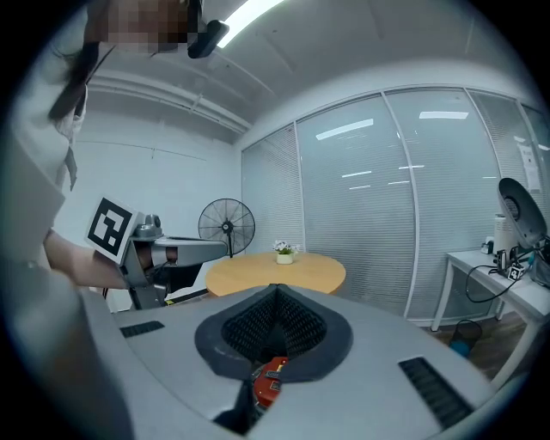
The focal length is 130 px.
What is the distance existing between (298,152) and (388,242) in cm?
136.0

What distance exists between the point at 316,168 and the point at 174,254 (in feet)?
4.786

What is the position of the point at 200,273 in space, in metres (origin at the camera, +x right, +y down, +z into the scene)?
(-1.165, 0.808, 1.726)

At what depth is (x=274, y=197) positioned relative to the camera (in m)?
1.686

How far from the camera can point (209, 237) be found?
163.4cm

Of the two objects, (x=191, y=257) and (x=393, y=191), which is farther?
(x=393, y=191)

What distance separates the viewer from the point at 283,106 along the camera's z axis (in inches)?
61.31

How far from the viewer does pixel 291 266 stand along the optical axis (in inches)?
36.35

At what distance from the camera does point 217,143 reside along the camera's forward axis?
2.005 m

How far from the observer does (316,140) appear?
130.6 centimetres

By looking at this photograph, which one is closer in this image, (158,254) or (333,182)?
(158,254)

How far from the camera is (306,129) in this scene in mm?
1372

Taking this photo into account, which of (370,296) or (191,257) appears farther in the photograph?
(370,296)

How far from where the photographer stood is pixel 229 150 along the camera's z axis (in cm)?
217.8

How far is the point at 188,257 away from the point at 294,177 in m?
1.508

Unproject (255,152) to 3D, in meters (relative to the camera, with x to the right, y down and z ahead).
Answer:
(-0.341, -1.089, 1.906)

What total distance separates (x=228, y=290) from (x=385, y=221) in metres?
1.304

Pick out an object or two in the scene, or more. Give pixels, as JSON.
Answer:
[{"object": "red vacuum cleaner", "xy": [270, 380]}]
